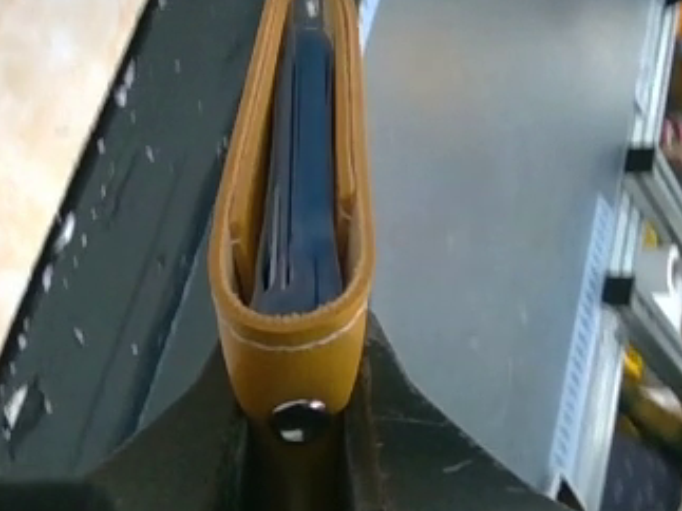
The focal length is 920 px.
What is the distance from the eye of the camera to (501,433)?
62.5 cm

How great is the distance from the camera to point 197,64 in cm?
38.0

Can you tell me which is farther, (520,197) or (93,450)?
(520,197)

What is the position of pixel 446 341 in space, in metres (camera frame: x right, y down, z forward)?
(0.063, 0.051, 0.559)

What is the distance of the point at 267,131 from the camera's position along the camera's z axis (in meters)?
0.120

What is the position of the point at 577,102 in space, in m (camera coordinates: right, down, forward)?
(0.186, -0.121, 0.722)

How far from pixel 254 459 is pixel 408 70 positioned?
1.424 feet

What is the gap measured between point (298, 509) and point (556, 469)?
0.635 metres

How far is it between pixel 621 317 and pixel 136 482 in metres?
0.758

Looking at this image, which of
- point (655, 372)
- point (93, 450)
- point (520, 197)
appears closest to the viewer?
point (93, 450)

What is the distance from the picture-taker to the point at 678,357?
88.4cm

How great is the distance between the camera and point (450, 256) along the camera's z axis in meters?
0.559

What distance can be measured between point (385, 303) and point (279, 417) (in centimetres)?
40.2

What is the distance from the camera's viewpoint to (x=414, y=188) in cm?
52.2

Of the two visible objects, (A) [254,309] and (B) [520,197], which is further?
(B) [520,197]

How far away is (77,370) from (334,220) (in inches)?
9.92

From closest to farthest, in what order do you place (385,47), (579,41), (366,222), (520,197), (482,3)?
(366,222) < (385,47) < (482,3) < (520,197) < (579,41)

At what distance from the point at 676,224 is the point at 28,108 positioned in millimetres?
720

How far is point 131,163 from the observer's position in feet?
1.159

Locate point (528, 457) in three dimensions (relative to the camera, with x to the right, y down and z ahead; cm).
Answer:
(13.3, 14.3, 66.1)

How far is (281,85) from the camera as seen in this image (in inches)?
4.94

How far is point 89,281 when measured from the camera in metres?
0.339

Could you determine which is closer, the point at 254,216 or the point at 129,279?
the point at 254,216
